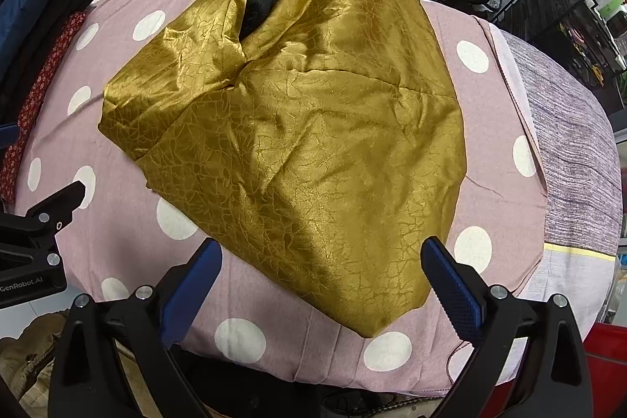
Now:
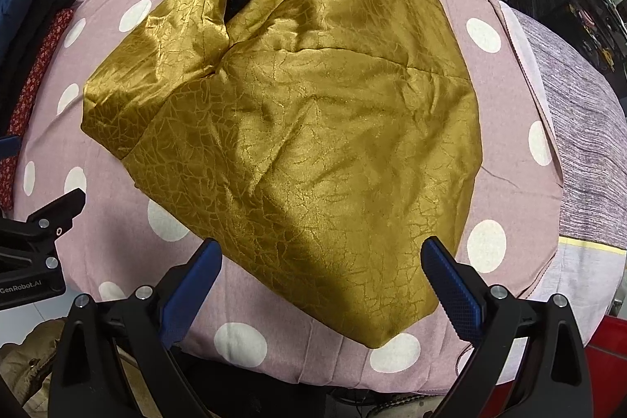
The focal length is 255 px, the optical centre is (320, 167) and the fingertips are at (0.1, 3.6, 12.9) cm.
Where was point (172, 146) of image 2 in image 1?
[190, 149]
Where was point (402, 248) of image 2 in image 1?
[393, 244]
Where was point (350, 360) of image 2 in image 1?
[345, 358]
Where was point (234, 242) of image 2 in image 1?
[245, 235]
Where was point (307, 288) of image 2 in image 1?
[309, 276]
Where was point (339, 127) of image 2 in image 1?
[340, 137]
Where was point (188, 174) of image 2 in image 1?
[204, 173]
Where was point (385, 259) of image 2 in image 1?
[378, 252]
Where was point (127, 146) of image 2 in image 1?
[145, 147]
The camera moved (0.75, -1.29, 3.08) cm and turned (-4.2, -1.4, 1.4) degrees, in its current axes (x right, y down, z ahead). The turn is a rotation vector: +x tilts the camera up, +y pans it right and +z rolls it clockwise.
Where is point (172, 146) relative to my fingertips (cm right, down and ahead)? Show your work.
Same point in image 1: (190, 149)
Lens distortion: too large to triangulate
Depth by eye: about 19.5 cm
Right of the camera: about -13.0 cm
Down from the camera: about -1.8 cm
Offset = (right, down, depth) - fingertips = (-13.0, -1.8, 19.5) - (0.1, 3.6, 12.9) = (-13.1, -5.4, 6.6) cm
Is that point where the fingertips would close? no
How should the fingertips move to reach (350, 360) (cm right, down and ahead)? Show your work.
Same point in image 1: (345, 358)
Lens distortion: too large to triangulate
Depth by eye: about 24.0 cm
Right of the camera: about 3.7 cm
Down from the camera: about 23.3 cm
Offset = (right, down, depth) - fingertips = (3.7, 23.3, 24.0) - (0.1, 3.6, 12.9) = (3.6, 19.7, 11.1) cm
Is that point where the fingertips would close? no
